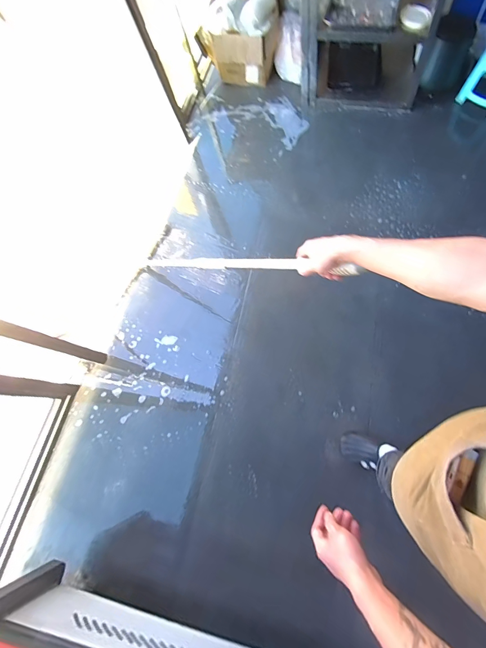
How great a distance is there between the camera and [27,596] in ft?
3.529

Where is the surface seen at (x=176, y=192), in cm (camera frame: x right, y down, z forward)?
(-34.9, -73.3, 176.7)

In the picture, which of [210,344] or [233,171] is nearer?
[210,344]

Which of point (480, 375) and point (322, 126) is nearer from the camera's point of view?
point (480, 375)

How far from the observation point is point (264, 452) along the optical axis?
1.332m

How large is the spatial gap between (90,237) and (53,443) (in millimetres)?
885

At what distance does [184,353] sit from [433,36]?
5.958ft

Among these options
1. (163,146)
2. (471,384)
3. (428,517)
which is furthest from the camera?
(163,146)

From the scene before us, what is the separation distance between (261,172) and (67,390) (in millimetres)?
1318

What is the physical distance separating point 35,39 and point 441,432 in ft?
6.319

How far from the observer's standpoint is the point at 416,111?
4.707 feet

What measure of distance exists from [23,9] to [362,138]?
1484 millimetres

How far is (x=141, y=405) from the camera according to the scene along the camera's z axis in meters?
1.452

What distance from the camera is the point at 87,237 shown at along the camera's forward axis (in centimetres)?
163.9

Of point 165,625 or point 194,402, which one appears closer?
point 165,625

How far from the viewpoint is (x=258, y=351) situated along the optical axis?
137.6 centimetres

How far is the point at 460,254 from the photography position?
347 millimetres

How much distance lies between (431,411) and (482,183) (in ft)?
3.594

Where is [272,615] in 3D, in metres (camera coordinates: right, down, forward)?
(0.121, 0.957, 1.266)

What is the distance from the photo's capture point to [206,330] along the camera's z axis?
4.971ft

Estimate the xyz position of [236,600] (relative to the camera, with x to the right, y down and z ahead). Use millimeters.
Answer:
(1, 952, 1339)

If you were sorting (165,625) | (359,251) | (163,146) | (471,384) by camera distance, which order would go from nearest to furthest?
1. (359,251)
2. (165,625)
3. (471,384)
4. (163,146)

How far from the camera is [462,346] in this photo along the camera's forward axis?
4.009ft
